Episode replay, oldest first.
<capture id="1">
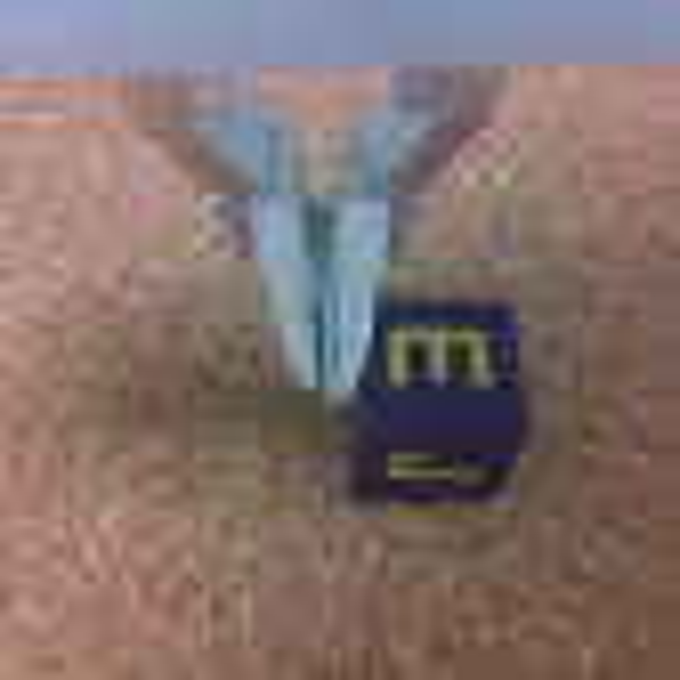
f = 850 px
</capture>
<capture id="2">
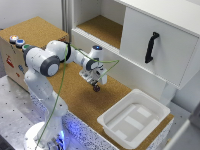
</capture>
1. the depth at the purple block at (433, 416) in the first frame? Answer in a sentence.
The estimated depth of the purple block at (433, 416) in the first frame from the camera is 0.171 m.
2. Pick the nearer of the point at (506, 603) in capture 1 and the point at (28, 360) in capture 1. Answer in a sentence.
The nearer to the camera, of the point at (506, 603) in capture 1 and the point at (28, 360) in capture 1, is the point at (506, 603) in capture 1.
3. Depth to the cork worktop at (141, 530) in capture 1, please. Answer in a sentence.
Seen from the camera, the cork worktop at (141, 530) in capture 1 lies at a depth of 0.198 m.
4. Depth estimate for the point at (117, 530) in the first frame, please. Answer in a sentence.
The point at (117, 530) in the first frame is at a depth of 0.198 m.
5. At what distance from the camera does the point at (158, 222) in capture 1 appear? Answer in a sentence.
Seen from the camera, the point at (158, 222) in capture 1 lies at a depth of 0.249 m.
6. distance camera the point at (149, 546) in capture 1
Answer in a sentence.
The point at (149, 546) in capture 1 lies at roughly 0.196 m from the camera.
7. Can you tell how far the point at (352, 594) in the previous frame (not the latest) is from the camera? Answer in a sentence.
The estimated depth of the point at (352, 594) in the previous frame (not the latest) from the camera is 0.190 m.
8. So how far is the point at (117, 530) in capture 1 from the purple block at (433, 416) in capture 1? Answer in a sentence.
distance from the point at (117, 530) in capture 1 to the purple block at (433, 416) in capture 1 is roughly 0.080 m
